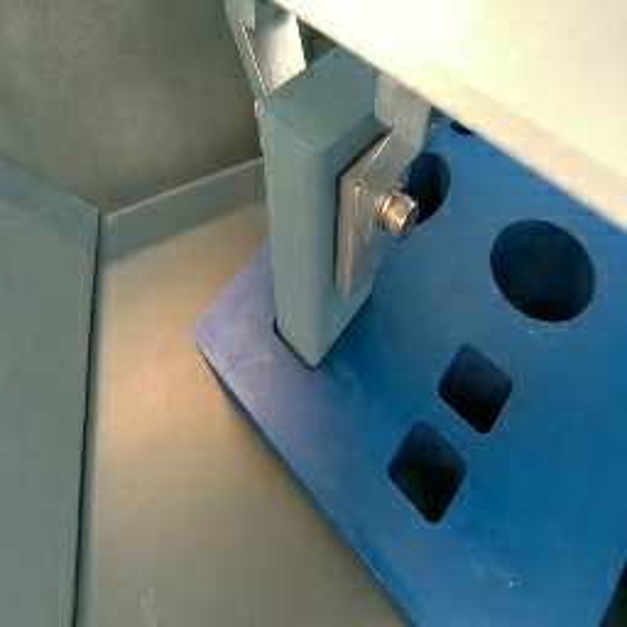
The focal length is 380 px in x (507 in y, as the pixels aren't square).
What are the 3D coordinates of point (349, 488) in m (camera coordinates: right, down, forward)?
(0.016, 0.050, 0.145)

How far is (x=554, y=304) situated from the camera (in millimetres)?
196

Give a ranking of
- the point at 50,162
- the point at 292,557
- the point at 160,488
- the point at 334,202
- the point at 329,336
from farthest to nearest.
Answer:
the point at 50,162, the point at 160,488, the point at 292,557, the point at 329,336, the point at 334,202

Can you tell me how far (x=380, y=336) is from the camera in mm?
168

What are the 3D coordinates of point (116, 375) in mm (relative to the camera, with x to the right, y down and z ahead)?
(-118, 29, 235)

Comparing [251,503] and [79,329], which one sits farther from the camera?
[79,329]

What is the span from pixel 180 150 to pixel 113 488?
180mm

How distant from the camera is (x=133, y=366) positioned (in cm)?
23.6

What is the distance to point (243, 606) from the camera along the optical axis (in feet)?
0.58

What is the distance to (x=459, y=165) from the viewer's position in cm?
20.1

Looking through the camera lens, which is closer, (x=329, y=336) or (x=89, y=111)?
(x=329, y=336)

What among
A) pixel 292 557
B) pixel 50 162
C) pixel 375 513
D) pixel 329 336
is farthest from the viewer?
pixel 50 162

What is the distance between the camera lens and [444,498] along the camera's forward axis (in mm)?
170

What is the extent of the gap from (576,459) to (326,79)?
132 millimetres

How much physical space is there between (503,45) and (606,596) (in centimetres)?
13.3

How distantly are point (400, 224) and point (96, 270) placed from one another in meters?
0.24

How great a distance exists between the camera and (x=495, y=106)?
6.2cm

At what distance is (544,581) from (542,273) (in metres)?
0.12

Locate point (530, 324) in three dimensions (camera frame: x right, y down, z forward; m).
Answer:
(0.095, 0.003, 0.160)

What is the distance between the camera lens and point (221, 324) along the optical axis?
0.18 m

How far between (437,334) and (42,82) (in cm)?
26.8

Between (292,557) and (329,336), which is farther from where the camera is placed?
(292,557)

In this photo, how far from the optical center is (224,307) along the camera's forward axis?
187mm
